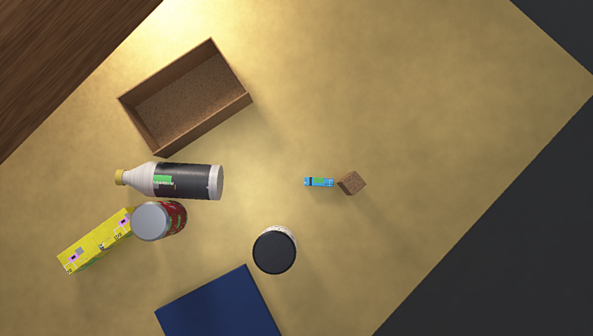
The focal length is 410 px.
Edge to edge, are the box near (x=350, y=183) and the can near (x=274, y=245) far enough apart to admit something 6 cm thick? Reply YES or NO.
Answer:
YES
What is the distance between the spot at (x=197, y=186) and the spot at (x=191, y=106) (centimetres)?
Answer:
17
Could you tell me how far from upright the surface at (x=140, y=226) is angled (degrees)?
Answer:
90
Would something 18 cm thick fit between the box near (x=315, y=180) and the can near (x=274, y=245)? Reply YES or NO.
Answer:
NO
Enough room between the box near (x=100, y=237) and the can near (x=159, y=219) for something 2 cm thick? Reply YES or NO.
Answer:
NO
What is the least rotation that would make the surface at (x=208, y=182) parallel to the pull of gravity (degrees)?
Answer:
89
